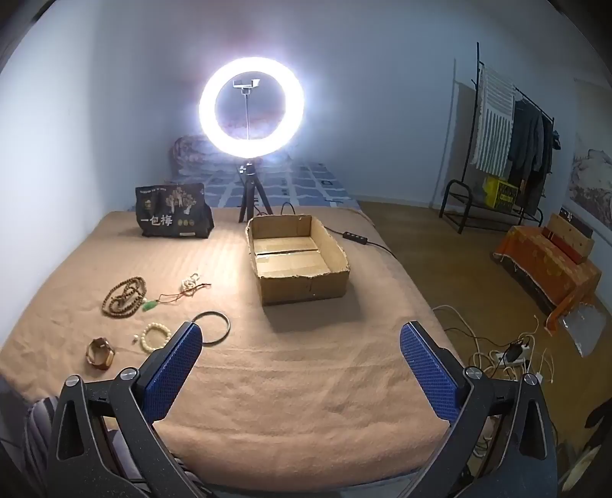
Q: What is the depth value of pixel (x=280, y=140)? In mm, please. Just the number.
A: 520
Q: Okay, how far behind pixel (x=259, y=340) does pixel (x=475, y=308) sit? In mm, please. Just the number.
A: 528
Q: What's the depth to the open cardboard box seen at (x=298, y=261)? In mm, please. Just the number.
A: 533
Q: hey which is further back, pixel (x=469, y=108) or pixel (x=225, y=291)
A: pixel (x=469, y=108)
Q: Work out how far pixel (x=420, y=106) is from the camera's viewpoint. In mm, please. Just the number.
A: 1536
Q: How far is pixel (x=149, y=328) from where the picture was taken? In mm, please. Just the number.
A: 333
